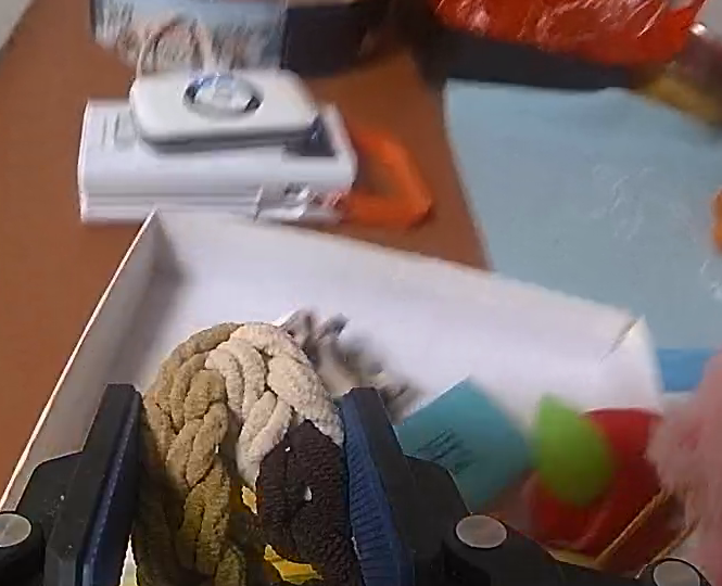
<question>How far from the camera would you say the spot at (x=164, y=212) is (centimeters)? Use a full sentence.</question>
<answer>Seen from the camera, the spot at (x=164, y=212) lies at a depth of 30.3cm.</answer>
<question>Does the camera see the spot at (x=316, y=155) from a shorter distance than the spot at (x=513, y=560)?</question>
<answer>no</answer>
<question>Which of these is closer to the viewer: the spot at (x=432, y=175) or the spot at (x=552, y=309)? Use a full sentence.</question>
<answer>Looking at the spot at (x=432, y=175) and the spot at (x=552, y=309), what sits nearer the lens is the spot at (x=552, y=309).</answer>
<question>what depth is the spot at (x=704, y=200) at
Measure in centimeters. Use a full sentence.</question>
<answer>The depth at the spot at (x=704, y=200) is 51.2cm.</answer>
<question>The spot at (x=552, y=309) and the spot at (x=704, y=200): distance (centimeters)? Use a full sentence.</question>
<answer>The vector from the spot at (x=552, y=309) to the spot at (x=704, y=200) has a length of 28.7cm.</answer>
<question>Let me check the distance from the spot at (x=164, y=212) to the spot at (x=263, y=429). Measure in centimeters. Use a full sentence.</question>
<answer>The vector from the spot at (x=164, y=212) to the spot at (x=263, y=429) has a length of 22.1cm.</answer>
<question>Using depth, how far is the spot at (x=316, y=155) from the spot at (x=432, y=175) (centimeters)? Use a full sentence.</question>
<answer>The spot at (x=432, y=175) lies at a distance from the spot at (x=316, y=155) of about 11.1cm.</answer>
